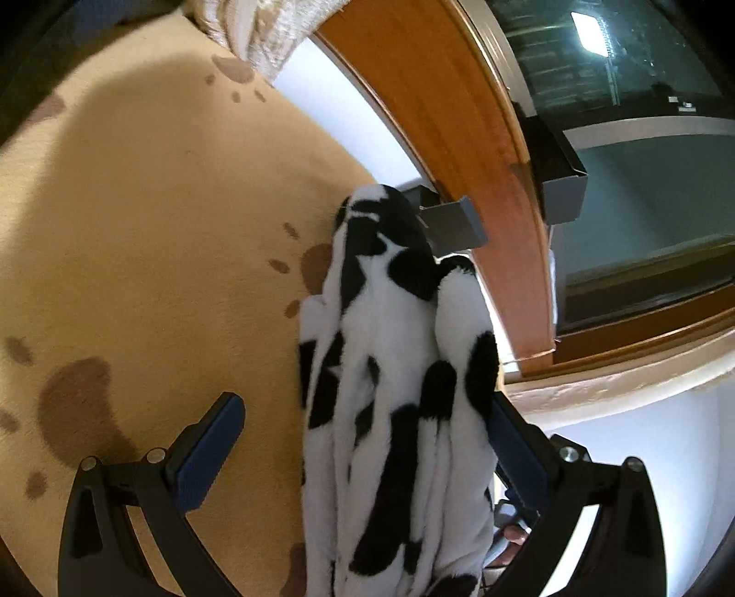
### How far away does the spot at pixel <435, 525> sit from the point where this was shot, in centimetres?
8.9cm

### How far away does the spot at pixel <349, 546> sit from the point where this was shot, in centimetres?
8.7cm

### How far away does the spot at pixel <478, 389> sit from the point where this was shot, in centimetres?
10.2cm

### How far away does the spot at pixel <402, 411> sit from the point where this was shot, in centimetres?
10.2cm

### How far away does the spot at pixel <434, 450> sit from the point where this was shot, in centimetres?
10.1cm

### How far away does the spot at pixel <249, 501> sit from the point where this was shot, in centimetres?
10.0cm

